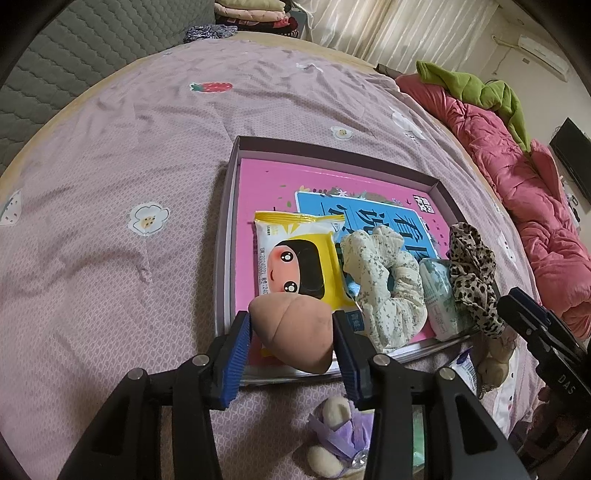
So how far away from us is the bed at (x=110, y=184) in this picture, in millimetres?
158
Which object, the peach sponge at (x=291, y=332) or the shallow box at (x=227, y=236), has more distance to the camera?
shallow box
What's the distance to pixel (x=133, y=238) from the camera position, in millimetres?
147
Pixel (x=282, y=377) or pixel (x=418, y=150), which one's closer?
pixel (x=282, y=377)
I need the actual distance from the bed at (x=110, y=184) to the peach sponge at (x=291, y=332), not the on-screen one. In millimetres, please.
212
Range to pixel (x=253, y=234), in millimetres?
181
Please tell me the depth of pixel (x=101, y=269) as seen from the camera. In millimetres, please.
130
